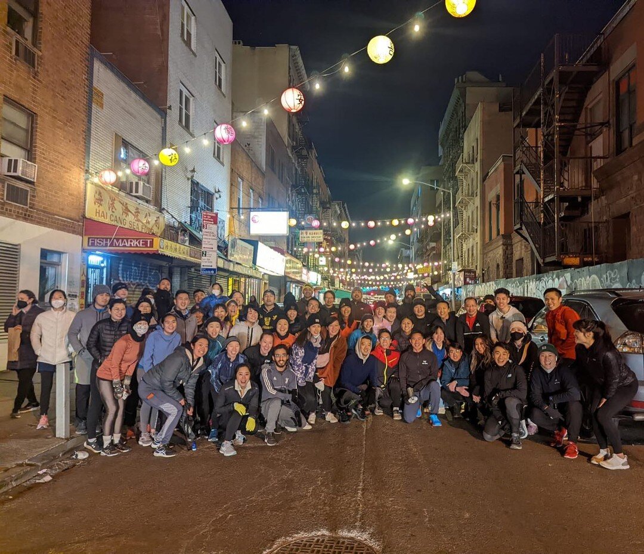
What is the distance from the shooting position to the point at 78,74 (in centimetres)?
1279

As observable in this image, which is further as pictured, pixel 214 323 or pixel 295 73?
pixel 295 73

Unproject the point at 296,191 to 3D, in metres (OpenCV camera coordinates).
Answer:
(-2.22, -7.31, 42.81)

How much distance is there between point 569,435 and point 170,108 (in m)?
16.8

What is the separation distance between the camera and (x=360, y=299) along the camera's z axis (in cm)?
1119

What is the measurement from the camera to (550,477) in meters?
5.27

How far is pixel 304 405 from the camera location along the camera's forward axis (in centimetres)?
754

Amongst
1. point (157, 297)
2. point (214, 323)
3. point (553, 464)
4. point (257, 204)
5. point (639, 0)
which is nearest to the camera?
point (553, 464)

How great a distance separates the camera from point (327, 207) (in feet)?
212

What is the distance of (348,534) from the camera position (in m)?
4.02

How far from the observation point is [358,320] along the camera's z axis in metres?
9.83

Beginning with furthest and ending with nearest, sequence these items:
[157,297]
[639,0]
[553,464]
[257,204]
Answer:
[257,204] → [639,0] → [157,297] → [553,464]

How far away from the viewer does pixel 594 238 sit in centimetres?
1728

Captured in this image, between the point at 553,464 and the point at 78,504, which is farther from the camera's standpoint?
the point at 553,464

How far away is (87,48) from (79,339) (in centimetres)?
999

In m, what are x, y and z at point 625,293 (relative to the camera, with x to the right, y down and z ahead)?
(4.02, 0.21, 6.61)

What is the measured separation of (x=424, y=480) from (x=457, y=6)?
806 centimetres

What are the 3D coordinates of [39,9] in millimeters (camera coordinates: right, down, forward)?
(-6539, -6201, 11562)

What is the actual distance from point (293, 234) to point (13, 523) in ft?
125

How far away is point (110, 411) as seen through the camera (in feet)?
19.9

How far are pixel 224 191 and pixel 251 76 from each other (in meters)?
18.2

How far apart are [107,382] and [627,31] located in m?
18.2
